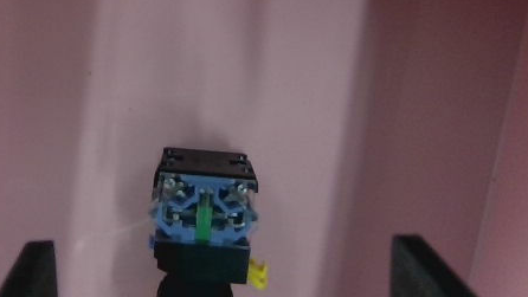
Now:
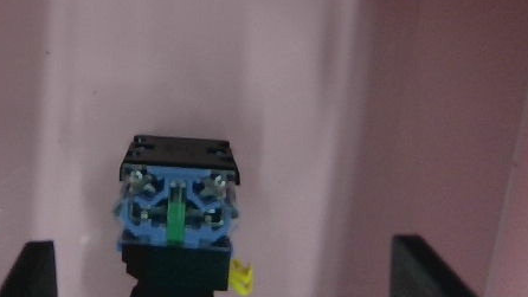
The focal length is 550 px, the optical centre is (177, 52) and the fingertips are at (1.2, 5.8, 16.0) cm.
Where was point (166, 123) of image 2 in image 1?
[191, 137]
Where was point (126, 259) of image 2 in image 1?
[157, 256]
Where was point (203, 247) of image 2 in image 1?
[226, 246]
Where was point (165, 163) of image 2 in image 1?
[195, 172]
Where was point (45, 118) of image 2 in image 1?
[85, 132]
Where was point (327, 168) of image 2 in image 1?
[331, 179]
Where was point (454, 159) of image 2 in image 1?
[441, 173]
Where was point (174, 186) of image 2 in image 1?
[203, 192]
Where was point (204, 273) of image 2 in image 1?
[226, 268]
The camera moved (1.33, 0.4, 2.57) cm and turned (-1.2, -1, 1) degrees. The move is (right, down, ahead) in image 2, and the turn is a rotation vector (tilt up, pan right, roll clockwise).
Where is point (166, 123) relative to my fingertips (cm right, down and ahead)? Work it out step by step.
Match in image 1: (191, 137)
Lens distortion: small
With the camera's turn undone = (191, 137) rotated by (1.2, 1, -1) degrees = (202, 125)
Disparity in x = 202 − 166 = 36 px
Pixels from centre = 202 − 177 = 25 px
Depth = (focal length × move right − pixels from centre × move ahead) ÷ disparity = (550 × 1.33 − 25 × 2.57) ÷ 36 = (731.5 − 64.25) ÷ 36 = 667.25 ÷ 36 = 18.5 cm
Right of the camera = (x − centre x) × depth ÷ focal length = (166 − 177) × 18.5 ÷ 550 = -0.4 cm
Down from the camera = (y − centre y) × depth ÷ focal length = (123 − 52) × 18.5 ÷ 550 = 2.4 cm
Offset = (right, down, depth) − fingertips = (-0.4, 2.4, 18.5) − (1.2, 5.8, 16.0) = (-1.6, -3.4, 2.5) cm
Between the fingers? no
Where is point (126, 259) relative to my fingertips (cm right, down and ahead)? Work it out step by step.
Match in image 1: (157, 256)
Lens distortion: small
With the camera's turn undone = (157, 256) rotated by (1.2, 1, -1) degrees = (170, 243)
Disparity in x = 170 − 126 = 44 px
Pixels from centre = 170 − 177 = -7 px
Depth = (focal length × move right − pixels from centre × move ahead) ÷ disparity = (550 × 1.33 − (-7) × 2.57) ÷ 44 = (731.5 − (-17.99)) ÷ 44 = 749.49 ÷ 44 = 17.0 cm
Right of the camera = (x − centre x) × depth ÷ focal length = (126 − 177) × 17.0 ÷ 550 = -1.6 cm
Down from the camera = (y − centre y) × depth ÷ focal length = (259 − 52) × 17.0 ÷ 550 = 6.4 cm
Offset = (right, down, depth) − fingertips = (-1.6, 6.4, 17.0) − (1.2, 5.8, 16.0) = (-2.8, 0.6, 1.0) cm
Between the fingers? maybe
